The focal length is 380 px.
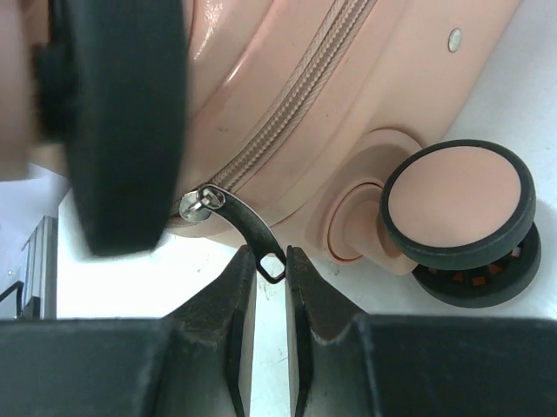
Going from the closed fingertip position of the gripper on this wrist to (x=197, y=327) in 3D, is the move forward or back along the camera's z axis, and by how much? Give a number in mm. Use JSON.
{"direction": "back", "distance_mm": 75}

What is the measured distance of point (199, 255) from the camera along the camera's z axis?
33.0 cm

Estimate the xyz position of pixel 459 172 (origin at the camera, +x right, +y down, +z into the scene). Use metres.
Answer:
(0.070, -0.014, 0.146)

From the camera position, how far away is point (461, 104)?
20.4 cm

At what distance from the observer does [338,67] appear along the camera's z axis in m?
0.128

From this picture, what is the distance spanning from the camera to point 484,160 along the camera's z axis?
0.462 feet

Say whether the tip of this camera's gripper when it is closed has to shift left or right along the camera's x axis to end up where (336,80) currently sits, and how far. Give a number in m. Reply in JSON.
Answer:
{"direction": "right", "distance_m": 0.023}

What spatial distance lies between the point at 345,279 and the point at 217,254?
129mm

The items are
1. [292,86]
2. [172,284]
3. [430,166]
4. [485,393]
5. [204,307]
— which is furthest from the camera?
[172,284]

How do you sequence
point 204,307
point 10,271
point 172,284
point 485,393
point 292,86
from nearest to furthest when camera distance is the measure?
point 485,393 → point 204,307 → point 292,86 → point 172,284 → point 10,271

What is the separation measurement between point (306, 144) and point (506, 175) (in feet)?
0.236

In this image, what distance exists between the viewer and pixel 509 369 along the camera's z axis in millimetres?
31

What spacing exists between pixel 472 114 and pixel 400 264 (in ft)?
0.325

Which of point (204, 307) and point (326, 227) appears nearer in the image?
point (204, 307)

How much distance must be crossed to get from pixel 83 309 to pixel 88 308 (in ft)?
0.047

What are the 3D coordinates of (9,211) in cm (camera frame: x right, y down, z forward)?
(-48.4, 0.5, 67.2)

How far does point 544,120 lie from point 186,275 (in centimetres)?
27.7

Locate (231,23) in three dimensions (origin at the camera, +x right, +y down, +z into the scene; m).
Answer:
(-0.013, -0.052, 0.107)

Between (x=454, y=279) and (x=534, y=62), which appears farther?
(x=534, y=62)

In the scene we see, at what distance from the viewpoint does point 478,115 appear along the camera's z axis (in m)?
0.202

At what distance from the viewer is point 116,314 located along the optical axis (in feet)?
1.285

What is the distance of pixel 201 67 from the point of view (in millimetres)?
108

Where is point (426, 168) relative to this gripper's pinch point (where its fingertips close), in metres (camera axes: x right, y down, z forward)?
(0.064, -0.034, 0.005)

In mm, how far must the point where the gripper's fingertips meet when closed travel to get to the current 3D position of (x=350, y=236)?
48

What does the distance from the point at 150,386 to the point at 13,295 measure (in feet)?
2.524

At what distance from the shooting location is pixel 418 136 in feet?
0.609

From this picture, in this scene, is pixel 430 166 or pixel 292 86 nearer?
pixel 292 86
